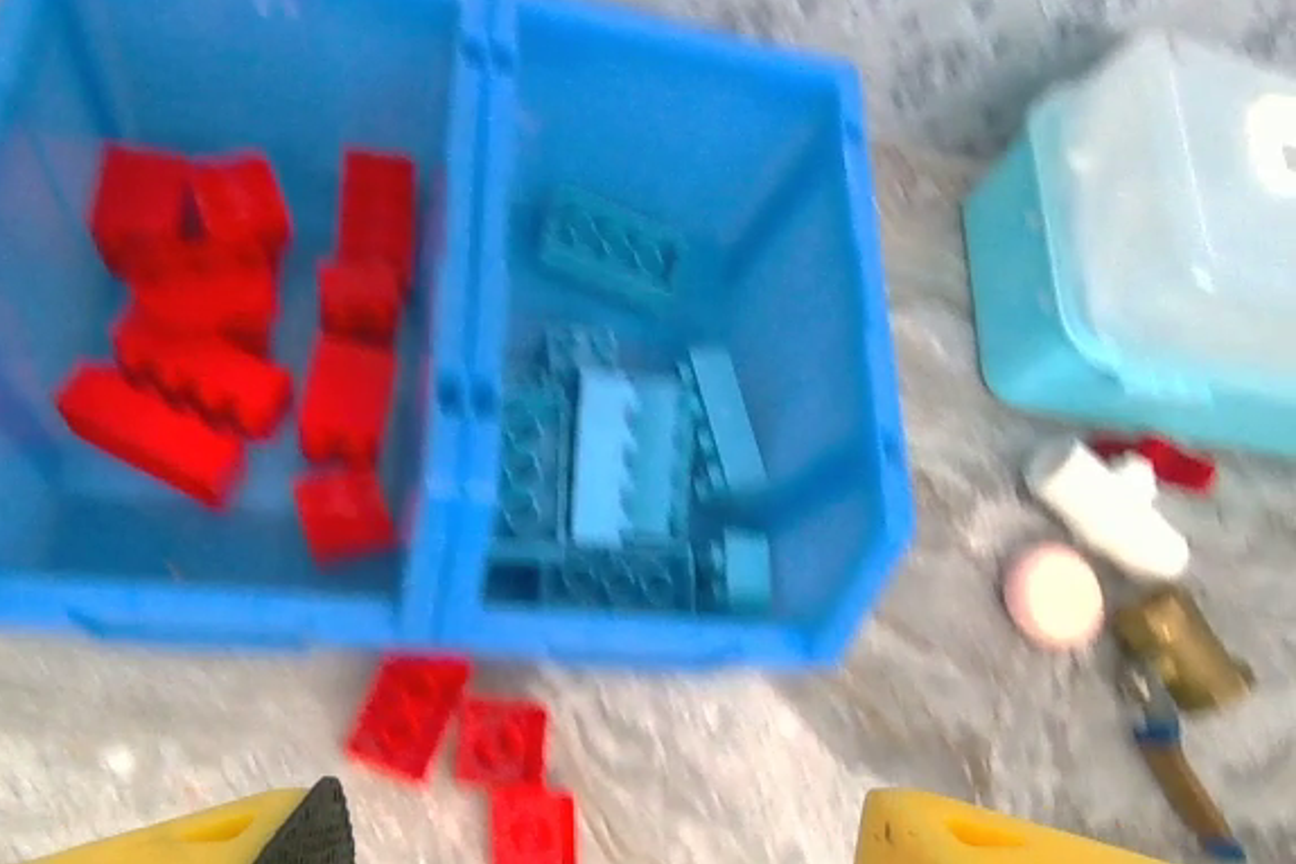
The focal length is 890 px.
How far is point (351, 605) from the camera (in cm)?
29.4
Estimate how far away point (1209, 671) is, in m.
0.411
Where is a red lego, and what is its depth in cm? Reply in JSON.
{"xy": [118, 418], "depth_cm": 31.4}
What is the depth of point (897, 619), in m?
0.414
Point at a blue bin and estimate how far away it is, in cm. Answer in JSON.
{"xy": [737, 159], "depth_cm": 38.7}
